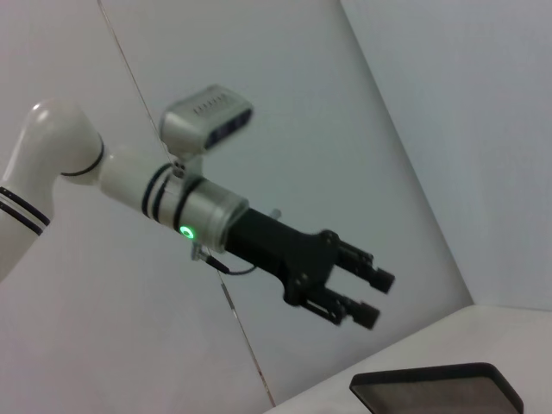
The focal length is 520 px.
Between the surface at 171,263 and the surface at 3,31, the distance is 17.6 in.
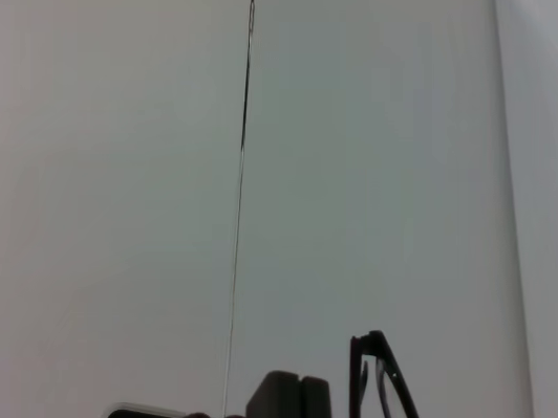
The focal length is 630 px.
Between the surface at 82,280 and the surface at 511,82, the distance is 19.0 in.
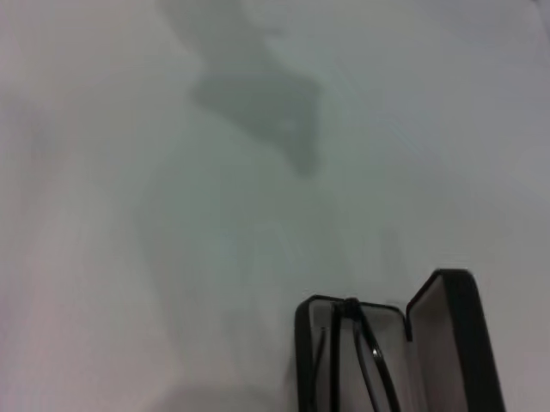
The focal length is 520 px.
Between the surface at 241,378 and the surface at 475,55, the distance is 16.7 in.
